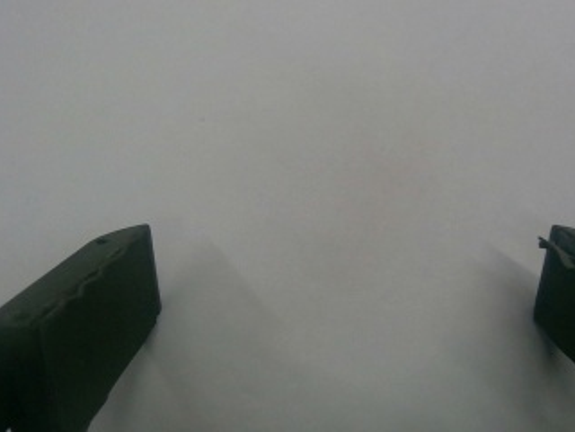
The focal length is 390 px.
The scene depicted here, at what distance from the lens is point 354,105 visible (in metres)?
0.128

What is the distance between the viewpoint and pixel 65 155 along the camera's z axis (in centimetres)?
12.7

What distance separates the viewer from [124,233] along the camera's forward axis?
84 mm

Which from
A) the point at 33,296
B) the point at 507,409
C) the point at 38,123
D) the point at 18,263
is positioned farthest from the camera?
the point at 38,123

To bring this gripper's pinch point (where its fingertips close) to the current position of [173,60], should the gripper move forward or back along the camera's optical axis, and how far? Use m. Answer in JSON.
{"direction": "forward", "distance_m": 0.030}

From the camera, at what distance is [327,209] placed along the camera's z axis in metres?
0.113

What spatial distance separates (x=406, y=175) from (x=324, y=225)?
0.030 m

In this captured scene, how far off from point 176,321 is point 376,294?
5.2cm

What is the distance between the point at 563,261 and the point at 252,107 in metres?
0.098

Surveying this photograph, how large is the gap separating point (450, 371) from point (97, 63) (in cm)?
15.0

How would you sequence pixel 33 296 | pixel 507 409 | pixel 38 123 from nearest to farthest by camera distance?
1. pixel 33 296
2. pixel 507 409
3. pixel 38 123

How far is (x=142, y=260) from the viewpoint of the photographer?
0.273ft

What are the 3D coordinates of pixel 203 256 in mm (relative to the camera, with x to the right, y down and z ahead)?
(-23, 11, 110)

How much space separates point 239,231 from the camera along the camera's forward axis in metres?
0.112

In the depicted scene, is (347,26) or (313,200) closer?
(313,200)

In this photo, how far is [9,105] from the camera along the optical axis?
0.137m

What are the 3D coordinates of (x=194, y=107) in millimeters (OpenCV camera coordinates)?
(-30, -36, 132)

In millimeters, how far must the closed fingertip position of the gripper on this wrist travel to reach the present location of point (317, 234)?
8

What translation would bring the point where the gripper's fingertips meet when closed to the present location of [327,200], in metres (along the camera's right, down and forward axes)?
(-0.004, -0.011, 0.002)

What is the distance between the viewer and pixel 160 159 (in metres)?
0.124

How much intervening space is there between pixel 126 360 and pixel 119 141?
76mm

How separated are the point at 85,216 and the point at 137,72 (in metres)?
0.056

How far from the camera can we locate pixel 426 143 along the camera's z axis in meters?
0.120

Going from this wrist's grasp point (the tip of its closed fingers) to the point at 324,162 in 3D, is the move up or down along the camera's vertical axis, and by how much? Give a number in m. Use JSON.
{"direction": "up", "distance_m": 0.023}

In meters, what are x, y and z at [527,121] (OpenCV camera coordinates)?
(0.078, -0.031, 0.122)

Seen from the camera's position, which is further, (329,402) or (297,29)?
(297,29)

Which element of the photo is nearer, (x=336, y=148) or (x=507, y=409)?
(x=507, y=409)
